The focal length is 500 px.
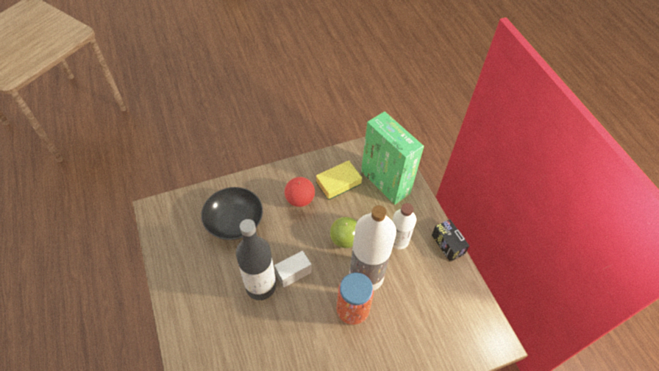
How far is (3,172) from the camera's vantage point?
7.327 feet

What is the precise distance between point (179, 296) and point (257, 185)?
0.37 metres

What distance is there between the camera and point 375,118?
1290mm

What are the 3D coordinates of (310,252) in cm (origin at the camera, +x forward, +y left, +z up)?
(131.1, 5.1, -17.5)

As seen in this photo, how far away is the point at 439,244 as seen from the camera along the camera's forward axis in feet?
4.34

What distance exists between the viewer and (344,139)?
2386 millimetres

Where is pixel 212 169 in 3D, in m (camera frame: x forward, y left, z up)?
(2.269, 0.525, 0.071)

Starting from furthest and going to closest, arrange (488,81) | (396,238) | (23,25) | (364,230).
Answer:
(23,25)
(488,81)
(396,238)
(364,230)

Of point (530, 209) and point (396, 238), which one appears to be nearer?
point (396, 238)

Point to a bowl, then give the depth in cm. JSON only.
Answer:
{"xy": [230, 212], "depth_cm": 136.9}

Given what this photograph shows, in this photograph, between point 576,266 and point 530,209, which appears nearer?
point 576,266

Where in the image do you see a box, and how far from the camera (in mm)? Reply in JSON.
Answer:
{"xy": [390, 157], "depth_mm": 1280}

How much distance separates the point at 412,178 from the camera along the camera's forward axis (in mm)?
1351

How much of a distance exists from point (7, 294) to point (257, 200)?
1.23 m

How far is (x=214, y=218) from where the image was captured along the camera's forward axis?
1.35 m

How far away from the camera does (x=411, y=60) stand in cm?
270.6

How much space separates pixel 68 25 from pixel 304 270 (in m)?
1.60

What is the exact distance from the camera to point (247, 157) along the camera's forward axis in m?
2.31

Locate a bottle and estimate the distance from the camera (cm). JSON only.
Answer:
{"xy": [255, 263], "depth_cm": 107.5}

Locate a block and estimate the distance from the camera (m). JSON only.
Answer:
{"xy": [293, 269], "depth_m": 1.229}

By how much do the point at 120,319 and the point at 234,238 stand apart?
855 mm
